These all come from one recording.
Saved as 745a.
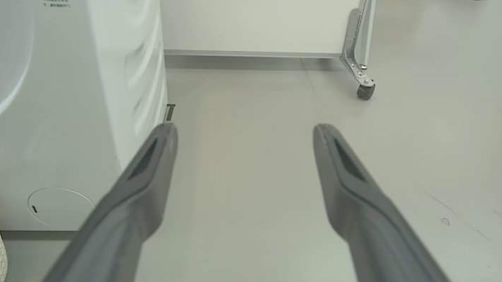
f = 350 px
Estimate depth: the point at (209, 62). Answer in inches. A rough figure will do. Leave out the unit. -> 47
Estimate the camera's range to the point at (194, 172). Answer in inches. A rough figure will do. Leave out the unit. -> 30
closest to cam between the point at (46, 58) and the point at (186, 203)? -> point at (46, 58)
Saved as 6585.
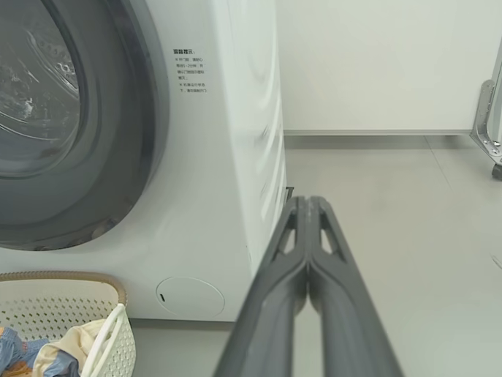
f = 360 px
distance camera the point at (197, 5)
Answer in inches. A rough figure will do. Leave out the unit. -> 14
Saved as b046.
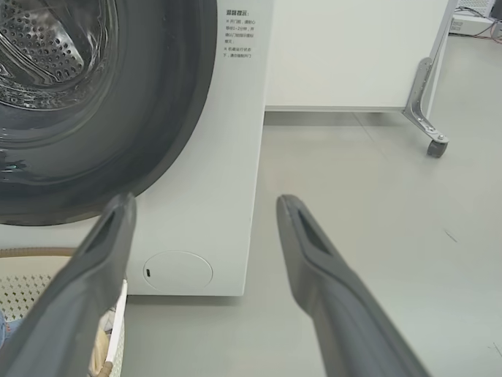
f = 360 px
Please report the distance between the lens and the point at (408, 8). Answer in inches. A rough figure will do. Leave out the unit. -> 39
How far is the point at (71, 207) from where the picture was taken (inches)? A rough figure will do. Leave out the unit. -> 15
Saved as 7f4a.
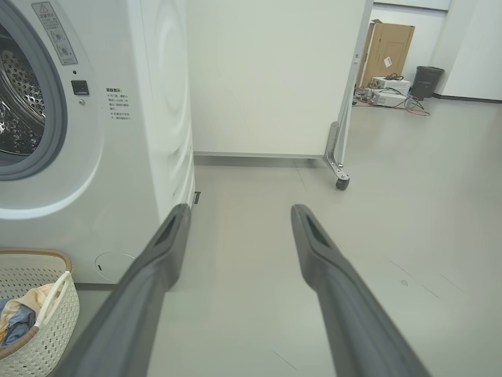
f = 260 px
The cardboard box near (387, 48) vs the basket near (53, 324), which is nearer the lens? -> basket
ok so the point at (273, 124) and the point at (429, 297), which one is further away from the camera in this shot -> point at (273, 124)
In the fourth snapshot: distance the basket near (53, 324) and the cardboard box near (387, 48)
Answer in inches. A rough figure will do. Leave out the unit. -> 131
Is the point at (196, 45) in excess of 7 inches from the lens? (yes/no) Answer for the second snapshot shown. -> Yes.
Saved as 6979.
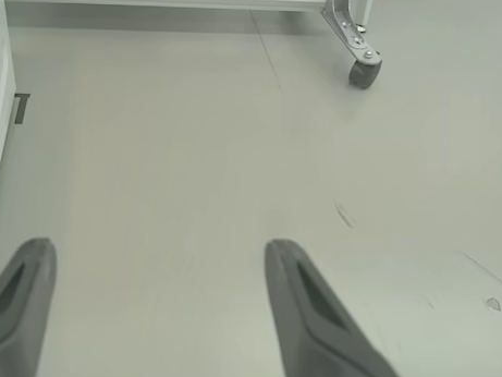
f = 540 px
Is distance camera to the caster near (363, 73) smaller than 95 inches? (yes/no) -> Yes.
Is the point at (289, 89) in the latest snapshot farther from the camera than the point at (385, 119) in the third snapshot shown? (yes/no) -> No.
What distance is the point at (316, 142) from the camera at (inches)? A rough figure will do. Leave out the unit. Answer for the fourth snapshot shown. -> 44
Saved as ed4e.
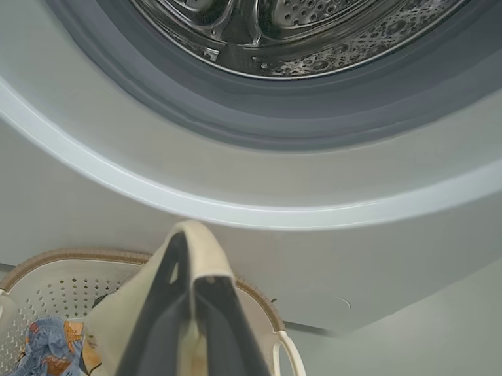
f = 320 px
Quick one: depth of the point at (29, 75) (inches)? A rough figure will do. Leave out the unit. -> 8
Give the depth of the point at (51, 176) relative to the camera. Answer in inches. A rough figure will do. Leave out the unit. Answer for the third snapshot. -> 15
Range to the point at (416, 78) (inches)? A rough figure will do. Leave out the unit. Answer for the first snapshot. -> 47
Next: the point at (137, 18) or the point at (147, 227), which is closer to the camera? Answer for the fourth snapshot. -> point at (137, 18)
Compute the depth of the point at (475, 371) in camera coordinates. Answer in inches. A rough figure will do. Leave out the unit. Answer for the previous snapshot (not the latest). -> 23
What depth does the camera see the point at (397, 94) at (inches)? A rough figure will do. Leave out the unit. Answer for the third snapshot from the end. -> 97
